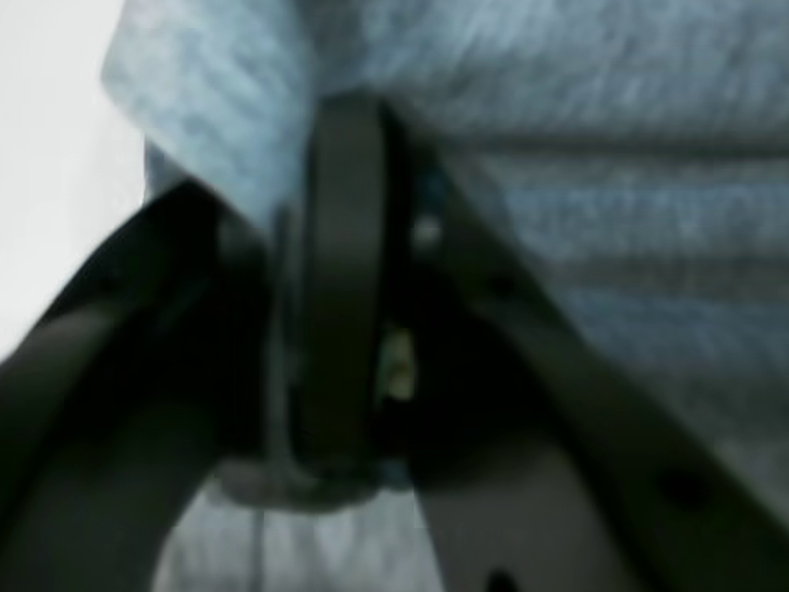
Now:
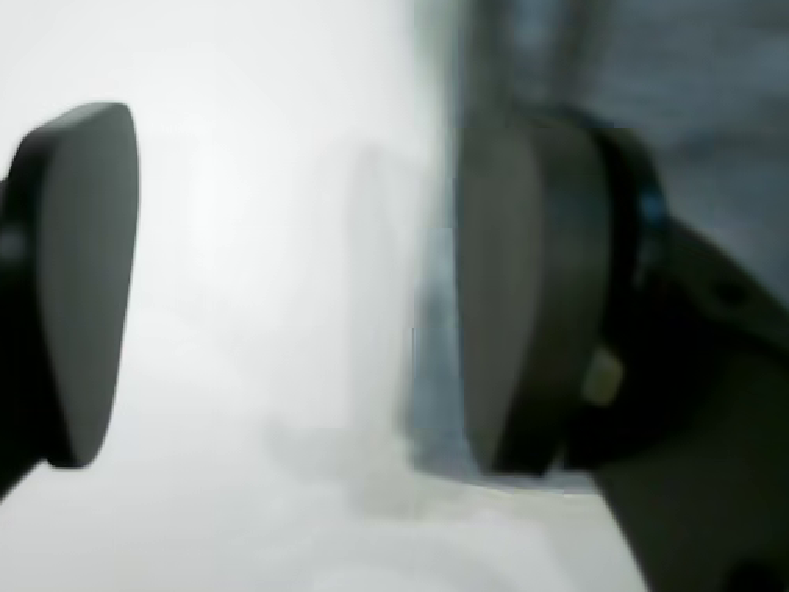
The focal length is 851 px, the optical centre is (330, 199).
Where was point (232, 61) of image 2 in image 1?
hidden
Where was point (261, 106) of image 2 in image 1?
hidden
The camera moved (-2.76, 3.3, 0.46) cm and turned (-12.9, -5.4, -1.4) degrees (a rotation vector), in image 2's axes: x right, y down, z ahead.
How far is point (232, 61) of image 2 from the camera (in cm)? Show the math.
Match in image 1: hidden, so can't triangulate
Depth: about 19.2 cm
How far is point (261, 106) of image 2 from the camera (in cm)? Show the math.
Match in image 1: hidden, so can't triangulate
Depth: about 19.3 cm
